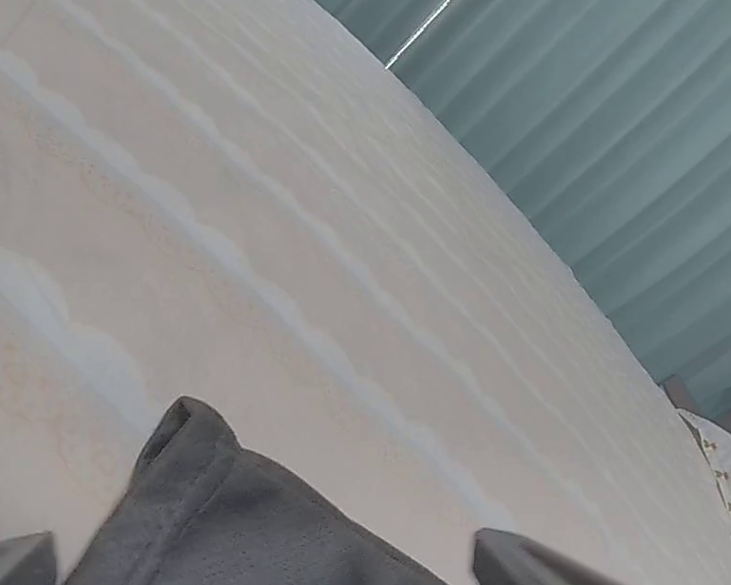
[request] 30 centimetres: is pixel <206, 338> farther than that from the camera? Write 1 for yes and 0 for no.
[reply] 0
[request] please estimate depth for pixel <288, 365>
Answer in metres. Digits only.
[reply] 0.168
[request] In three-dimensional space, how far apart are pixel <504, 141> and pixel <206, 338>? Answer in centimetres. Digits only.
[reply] 135.0
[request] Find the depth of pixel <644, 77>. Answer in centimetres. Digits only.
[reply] 120.3
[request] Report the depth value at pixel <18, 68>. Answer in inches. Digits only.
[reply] 6.0
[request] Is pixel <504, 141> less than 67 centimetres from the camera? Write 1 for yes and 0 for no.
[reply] 0
